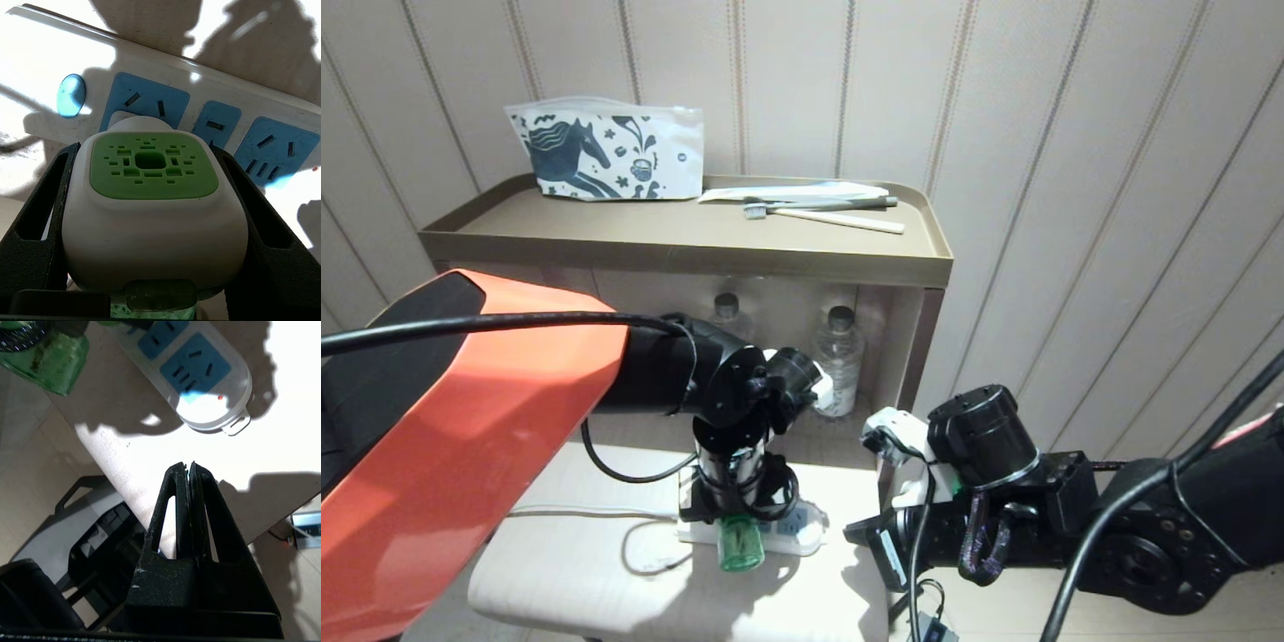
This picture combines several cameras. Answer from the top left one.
the small round blue button at <70, 89> size along longest axis:
2 cm.
line length the small round blue button at <70, 89> to the power strip at <225, 107>:
7 cm.
